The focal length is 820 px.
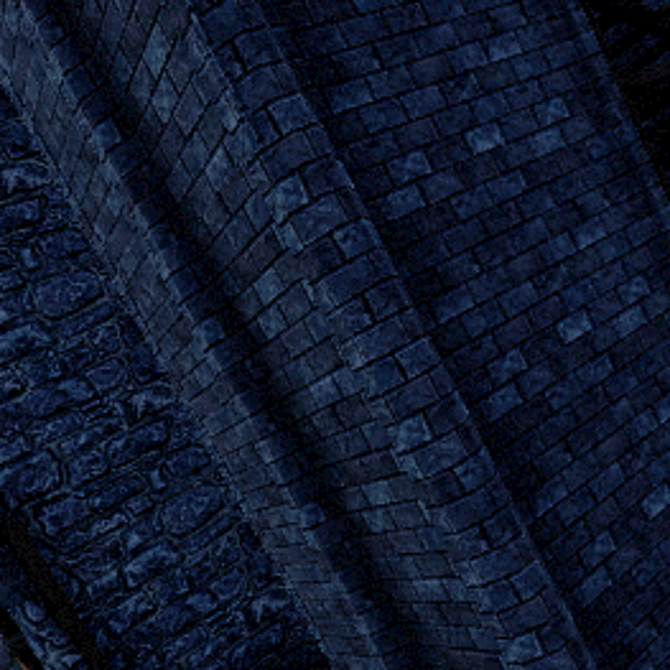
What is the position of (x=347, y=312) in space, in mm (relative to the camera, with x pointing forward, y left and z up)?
(4790, -90, 90)

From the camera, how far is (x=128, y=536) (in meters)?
11.2

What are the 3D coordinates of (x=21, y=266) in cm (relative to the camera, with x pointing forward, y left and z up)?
(1176, 418, 79)

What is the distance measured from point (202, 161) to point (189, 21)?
0.82m

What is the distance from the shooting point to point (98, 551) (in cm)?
1101

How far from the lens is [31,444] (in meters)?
11.1

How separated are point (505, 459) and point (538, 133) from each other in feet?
8.36

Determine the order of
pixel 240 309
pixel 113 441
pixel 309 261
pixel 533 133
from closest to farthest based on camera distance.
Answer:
pixel 309 261, pixel 240 309, pixel 533 133, pixel 113 441

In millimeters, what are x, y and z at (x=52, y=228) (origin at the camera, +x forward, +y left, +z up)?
(12110, 3855, 1329)

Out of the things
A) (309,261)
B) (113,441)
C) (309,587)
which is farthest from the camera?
(113,441)

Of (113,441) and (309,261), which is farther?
(113,441)

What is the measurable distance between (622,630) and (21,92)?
6431 millimetres

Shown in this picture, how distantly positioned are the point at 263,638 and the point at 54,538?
327 centimetres

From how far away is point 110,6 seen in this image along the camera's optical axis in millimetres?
5577

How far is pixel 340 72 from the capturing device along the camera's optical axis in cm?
576

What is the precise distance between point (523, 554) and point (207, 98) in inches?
127

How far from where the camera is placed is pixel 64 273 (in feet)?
39.3

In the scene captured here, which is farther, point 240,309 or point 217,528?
point 217,528

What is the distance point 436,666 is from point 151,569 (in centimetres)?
658

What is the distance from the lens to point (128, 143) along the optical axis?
19.9ft

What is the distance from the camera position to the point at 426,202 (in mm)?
5793

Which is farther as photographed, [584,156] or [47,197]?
[47,197]

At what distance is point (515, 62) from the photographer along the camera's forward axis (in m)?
6.53
